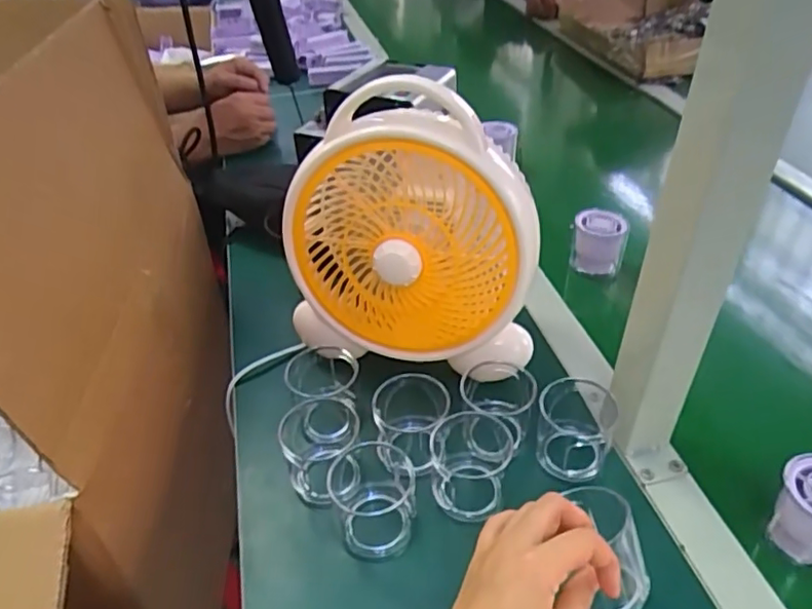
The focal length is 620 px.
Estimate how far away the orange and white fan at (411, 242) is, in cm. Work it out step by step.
Edge pixels: (412, 74), (412, 362)
Real size ≈ 24.5 cm
Apparent size = 362 − 74 = 288 px
Distance = focal length × real size ÷ apparent size = 620 × 24.5 ÷ 288 = 52.7 cm
